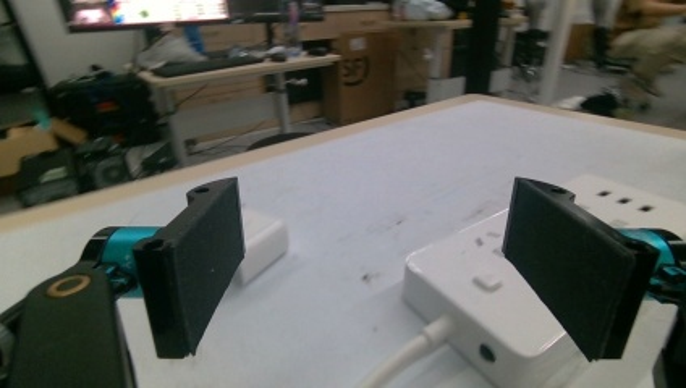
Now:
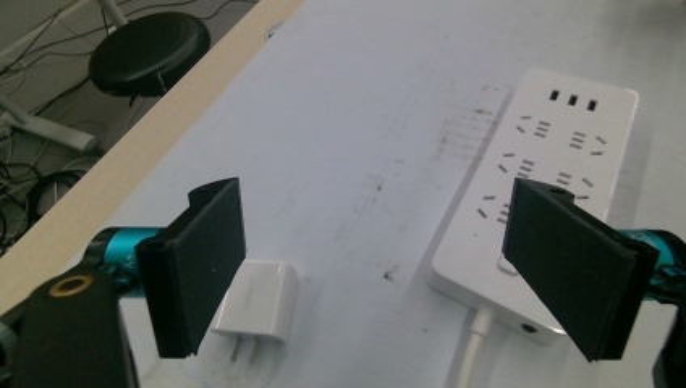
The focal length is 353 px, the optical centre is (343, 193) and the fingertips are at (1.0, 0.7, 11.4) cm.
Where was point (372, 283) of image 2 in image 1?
[349, 278]
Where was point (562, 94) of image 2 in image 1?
[612, 195]
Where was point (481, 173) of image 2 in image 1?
[495, 219]
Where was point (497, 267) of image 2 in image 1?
[473, 280]
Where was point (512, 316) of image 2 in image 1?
[470, 328]
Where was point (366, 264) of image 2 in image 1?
[353, 263]
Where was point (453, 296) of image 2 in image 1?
[419, 308]
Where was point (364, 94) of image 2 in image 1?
[423, 170]
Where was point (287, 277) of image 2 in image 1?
[275, 235]
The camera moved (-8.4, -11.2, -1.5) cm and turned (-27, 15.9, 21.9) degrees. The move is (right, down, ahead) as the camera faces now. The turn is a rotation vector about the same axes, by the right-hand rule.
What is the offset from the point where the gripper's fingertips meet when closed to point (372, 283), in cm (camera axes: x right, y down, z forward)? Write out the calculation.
In image 1: (349, 278)
Lens distortion: small
Without the rotation = (349, 278) rotated by (27, -15.9, -21.9) degrees = (249, 123)
Disparity in y = 123 − 283 = -160 px
Pixels from centre = 123 − 193 = -70 px
Depth = (focal length × move down − pixels from centre × move ahead) ÷ disparity = (353 × (-11.2) − (-70) × (-1.5)) ÷ (-160) = (-3953.6 − 105) ÷ (-160) = -4058.6 ÷ (-160) = 25.4 cm
Right of the camera = (x − centre x) × depth ÷ focal length = (372 − 343) × 25.4 ÷ 353 = 2.1 cm
Down from the camera = (y − centre y) × depth ÷ focal length = (283 − 193) × 25.4 ÷ 353 = 6.5 cm
From the fingertips = (right, down, depth) − fingertips = (2.1, 6.5, 25.4) − (1.0, 0.7, 11.4) = (1.1, 5.8, 14.0) cm
Would the fingertips close on that exact spot? no
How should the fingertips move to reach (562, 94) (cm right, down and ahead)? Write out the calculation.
In image 1: (612, 195)
Lens distortion: small
Without the rotation = (612, 195) rotated by (27, -15.9, -21.9) degrees = (464, -57)
Disparity in y = -57 − 94 = -151 px
Pixels from centre = -57 − 193 = -250 px
Depth = (focal length × move down − pixels from centre × move ahead) ÷ disparity = (353 × (-11.2) − (-250) × (-1.5)) ÷ (-151) = (-3953.6 − 375) ÷ (-151) = -4328.6 ÷ (-151) = 28.7 cm
Right of the camera ≈ 18.1 cm
Down from the camera ≈ -8.2 cm
From the fingertips = (right, down, depth) − fingertips = (18.1, -8.2, 28.7) − (1.0, 0.7, 11.4) = (17.1, -8.9, 17.3) cm
Would the fingertips close on that exact spot? no
